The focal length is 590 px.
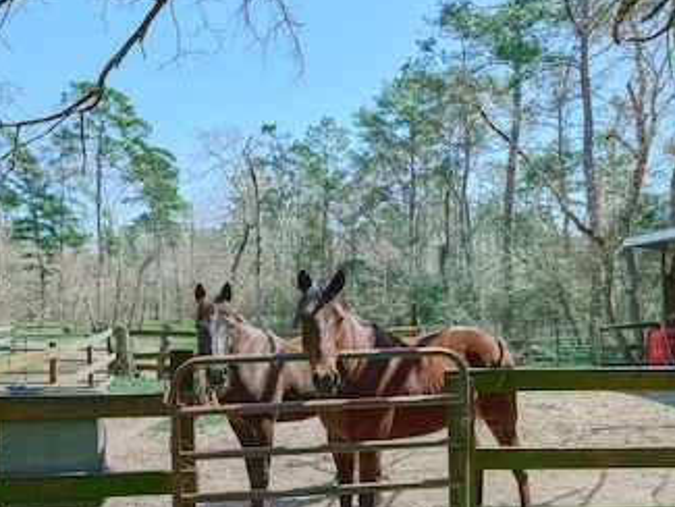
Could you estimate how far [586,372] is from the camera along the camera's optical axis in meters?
3.31

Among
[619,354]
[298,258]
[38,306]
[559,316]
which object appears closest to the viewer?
[619,354]

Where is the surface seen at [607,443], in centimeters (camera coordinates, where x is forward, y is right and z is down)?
(720, 317, 228)

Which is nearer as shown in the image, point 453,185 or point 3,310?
point 3,310

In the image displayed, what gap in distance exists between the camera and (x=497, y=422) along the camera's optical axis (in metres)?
4.58

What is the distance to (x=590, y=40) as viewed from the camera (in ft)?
66.4

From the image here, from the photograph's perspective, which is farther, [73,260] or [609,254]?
[73,260]

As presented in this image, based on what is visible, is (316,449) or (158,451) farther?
(158,451)

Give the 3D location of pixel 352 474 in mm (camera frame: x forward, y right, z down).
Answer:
(3666, 84, 1412)

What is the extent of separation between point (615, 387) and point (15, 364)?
5.01 metres

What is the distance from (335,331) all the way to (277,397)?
4.40 ft

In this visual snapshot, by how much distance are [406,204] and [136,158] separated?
16693 mm

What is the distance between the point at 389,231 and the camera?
39.4 metres

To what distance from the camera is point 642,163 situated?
1890cm

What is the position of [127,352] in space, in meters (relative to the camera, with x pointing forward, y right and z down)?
(13.17, -4.93, 2.32)

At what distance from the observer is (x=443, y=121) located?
2951cm

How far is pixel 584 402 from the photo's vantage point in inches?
389

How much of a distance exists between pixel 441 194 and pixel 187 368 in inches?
1412

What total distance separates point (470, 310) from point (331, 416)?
72.0 feet

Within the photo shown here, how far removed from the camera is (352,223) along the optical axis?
127 ft

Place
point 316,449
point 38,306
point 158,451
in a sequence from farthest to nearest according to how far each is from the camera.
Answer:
point 38,306 → point 158,451 → point 316,449

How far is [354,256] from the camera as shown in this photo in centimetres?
3920

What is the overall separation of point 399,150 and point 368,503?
31667 mm
